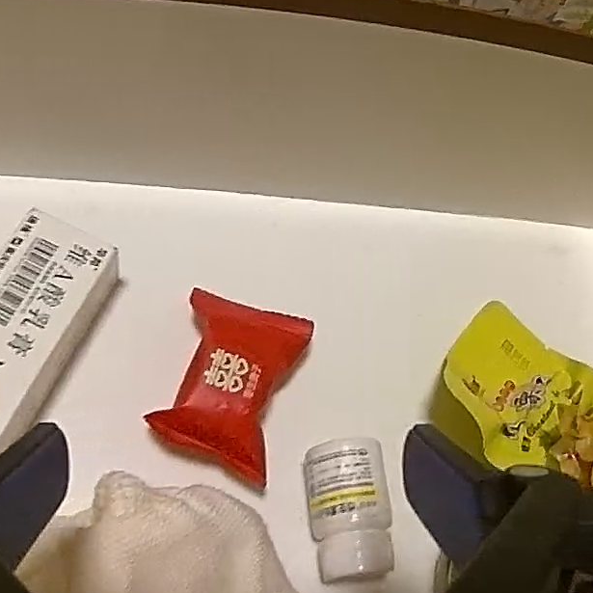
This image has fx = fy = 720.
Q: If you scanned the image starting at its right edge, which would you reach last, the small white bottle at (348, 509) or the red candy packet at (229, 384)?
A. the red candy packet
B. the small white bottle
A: A
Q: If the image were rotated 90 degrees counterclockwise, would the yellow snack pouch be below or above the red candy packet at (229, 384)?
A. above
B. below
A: A
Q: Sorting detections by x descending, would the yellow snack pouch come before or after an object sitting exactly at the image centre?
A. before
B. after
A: A
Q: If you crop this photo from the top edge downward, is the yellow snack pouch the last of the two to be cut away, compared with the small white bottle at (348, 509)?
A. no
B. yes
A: A
